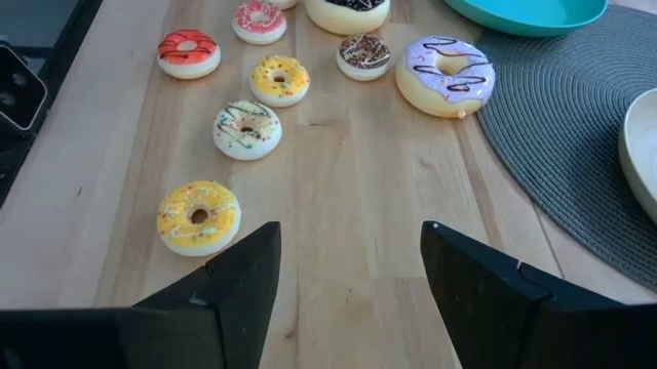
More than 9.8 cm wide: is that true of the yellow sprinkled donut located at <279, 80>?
No.

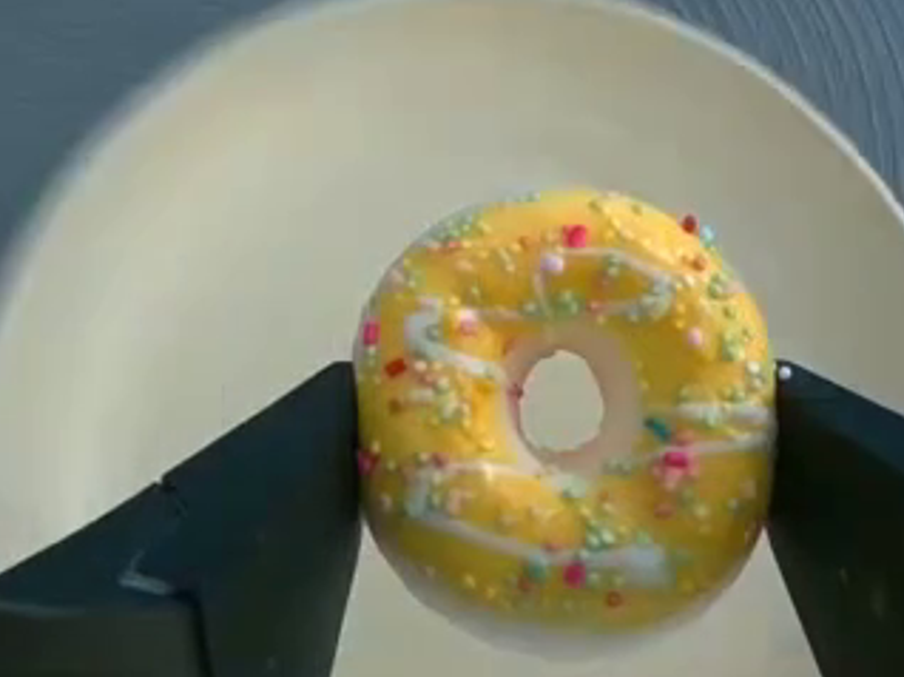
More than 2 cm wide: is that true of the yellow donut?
Yes.

